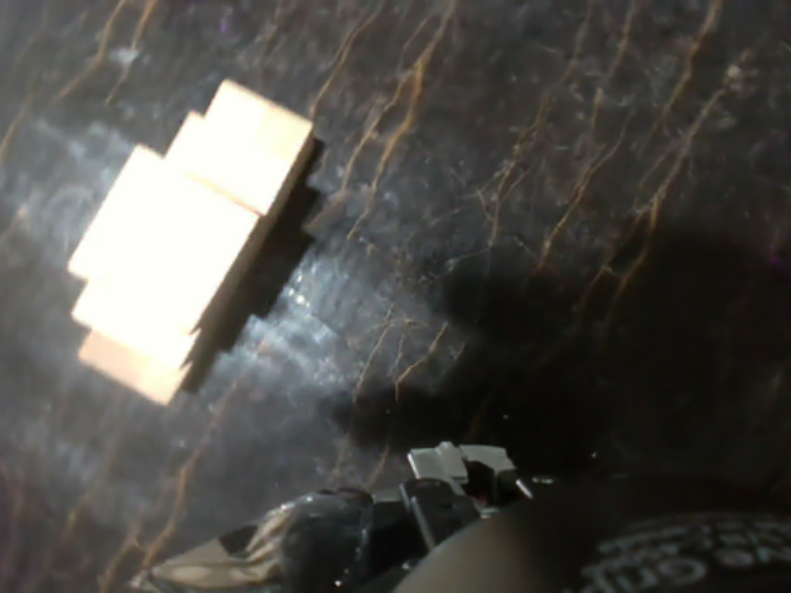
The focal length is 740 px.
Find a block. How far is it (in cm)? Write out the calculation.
Pixel: (116, 361)
Edges: (80, 348), (176, 388)
Apparent size = sqrt((176 - 80)^2 + (388 - 348)^2) = 104 px
Physical size ≈ 4.9 cm
Depth = focal length * physical size / apparent size = 740 * 4.9 / 104 = 34.9 cm
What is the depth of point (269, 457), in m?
0.409
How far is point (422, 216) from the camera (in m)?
0.406
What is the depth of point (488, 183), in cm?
40.7
